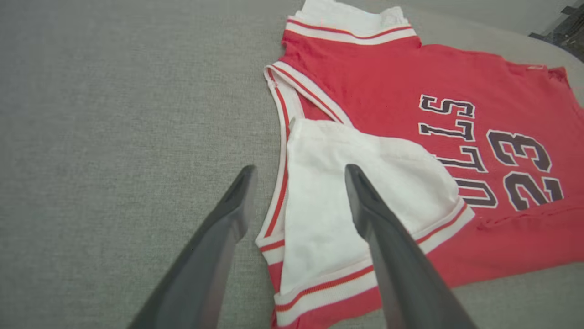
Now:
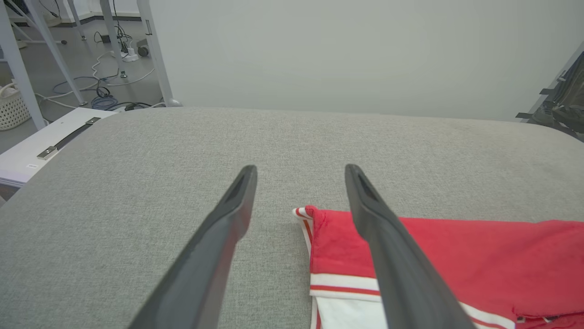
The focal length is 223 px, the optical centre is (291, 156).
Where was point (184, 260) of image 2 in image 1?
on the gripper
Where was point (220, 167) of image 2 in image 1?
[179, 25]
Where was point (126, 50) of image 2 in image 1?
out of view
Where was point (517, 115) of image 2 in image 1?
[530, 34]
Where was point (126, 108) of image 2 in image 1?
out of view
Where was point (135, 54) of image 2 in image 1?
out of view
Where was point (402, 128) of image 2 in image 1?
[407, 14]
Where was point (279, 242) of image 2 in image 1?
[246, 109]
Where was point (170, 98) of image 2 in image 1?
out of view
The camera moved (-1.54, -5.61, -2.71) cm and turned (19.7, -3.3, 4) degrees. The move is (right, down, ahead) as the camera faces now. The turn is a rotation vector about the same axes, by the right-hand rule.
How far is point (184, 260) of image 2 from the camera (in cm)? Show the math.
Same point in image 1: it moves with the camera, so can't triangulate
Depth by eye: about 6.2 cm
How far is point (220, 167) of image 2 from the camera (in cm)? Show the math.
Same point in image 1: (179, 25)
Lens distortion: small
Corrected for the turn = (179, 25) rotated by (-19.7, 3.3, -4) degrees = (201, 122)
Disparity in y = 122 - 167 = -45 px
Pixels from centre = 122 - 156 = -34 px
Depth = (focal length * move down - pixels from centre * move ahead) / disparity = (223 * (-5.61) - (-34) * (-2.71)) / (-45) = (-1251.03 - 92.14) / (-45) = -1343.17 / (-45) = 29.8 cm
